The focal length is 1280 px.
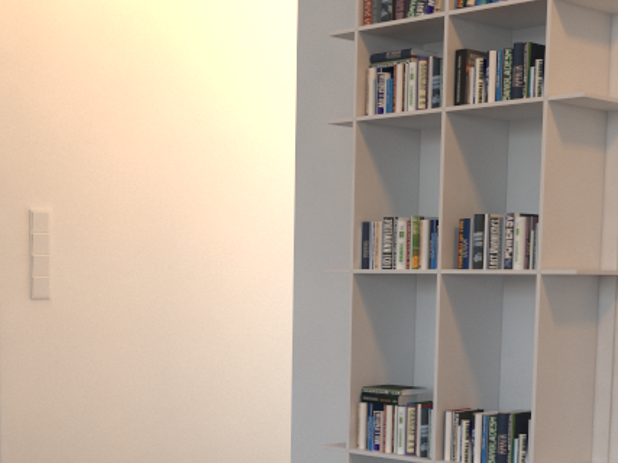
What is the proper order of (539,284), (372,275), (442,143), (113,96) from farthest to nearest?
(113,96), (372,275), (442,143), (539,284)

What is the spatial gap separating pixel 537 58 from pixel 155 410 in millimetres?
2485

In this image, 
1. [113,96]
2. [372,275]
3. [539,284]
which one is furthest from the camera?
[113,96]

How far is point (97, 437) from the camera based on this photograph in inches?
176

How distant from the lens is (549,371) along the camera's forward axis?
2549mm

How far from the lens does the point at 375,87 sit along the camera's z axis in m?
2.87

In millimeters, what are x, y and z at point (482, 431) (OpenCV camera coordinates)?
(359, 411, 2635)

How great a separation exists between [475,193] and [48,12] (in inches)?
83.3

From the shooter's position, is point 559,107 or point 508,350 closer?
point 559,107

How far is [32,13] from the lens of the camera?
4.33 meters

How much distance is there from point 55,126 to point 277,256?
1158mm

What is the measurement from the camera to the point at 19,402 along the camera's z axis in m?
4.24

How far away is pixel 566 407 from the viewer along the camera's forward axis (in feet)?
8.52

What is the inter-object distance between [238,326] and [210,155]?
0.66m

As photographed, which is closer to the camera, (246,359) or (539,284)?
(539,284)

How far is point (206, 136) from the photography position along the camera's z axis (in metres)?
4.89

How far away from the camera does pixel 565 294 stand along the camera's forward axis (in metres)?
2.59

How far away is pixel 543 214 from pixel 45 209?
2.25 metres

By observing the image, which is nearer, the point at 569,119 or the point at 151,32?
the point at 569,119

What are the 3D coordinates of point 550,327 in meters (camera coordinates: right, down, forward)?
(0.47, 0.19, 2.55)

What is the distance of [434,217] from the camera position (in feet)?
9.20

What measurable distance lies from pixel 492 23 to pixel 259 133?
2.38 meters

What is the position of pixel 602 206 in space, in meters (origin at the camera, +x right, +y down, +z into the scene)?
(0.59, -0.05, 2.69)
